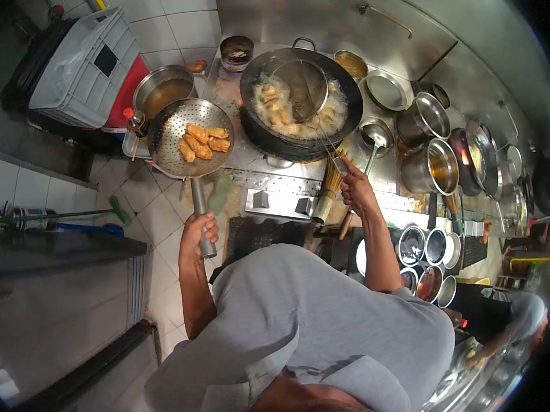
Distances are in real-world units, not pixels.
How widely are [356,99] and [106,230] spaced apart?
177.4cm

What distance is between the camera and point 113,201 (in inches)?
50.60

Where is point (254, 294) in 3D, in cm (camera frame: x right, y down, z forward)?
(-3.2, 15.0, 33.5)

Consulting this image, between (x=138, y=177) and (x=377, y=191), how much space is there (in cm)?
155.5

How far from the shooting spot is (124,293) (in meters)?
0.903

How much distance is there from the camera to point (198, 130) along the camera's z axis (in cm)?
56.1

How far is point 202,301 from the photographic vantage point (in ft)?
1.396

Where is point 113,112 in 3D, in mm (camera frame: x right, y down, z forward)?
(-881, -517, 823)

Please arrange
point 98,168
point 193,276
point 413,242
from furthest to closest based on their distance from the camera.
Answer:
1. point 98,168
2. point 413,242
3. point 193,276

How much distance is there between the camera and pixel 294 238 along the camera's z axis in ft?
4.775

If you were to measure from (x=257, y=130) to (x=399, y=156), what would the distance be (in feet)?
2.147

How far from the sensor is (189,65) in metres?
1.061

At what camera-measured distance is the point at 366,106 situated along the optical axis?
85.1 centimetres

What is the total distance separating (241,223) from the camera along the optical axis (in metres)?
1.420

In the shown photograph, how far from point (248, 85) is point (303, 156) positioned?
331 millimetres

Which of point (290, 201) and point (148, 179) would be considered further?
point (148, 179)

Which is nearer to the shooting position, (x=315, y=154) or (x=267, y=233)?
(x=315, y=154)

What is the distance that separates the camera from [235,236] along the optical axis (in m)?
1.409

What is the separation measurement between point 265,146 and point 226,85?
345 millimetres

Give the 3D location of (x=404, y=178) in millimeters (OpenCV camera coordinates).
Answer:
(586, -115, 816)

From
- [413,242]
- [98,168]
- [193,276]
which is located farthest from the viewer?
[98,168]

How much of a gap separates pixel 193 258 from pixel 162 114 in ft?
1.369

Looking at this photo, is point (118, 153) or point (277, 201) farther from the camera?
point (118, 153)
